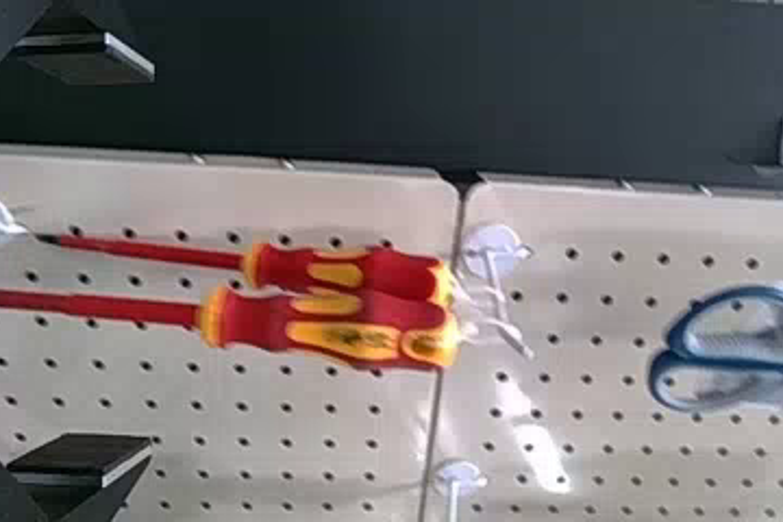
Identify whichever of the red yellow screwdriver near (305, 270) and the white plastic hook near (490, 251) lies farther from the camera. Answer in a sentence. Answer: Of the red yellow screwdriver near (305, 270) and the white plastic hook near (490, 251), the more remote from the camera is the white plastic hook.
